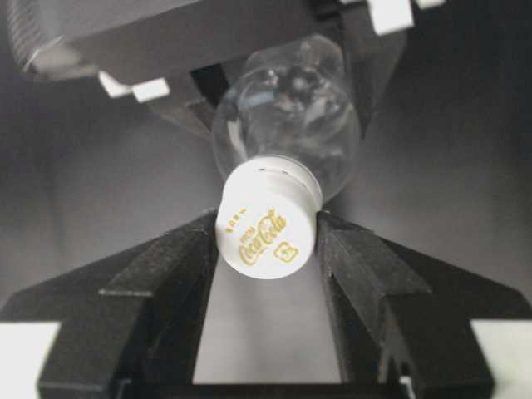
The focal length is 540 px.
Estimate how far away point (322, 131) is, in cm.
21.4
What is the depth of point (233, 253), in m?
0.16
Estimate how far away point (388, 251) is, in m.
0.11
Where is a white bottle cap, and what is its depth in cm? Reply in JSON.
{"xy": [272, 199], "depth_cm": 15.4}
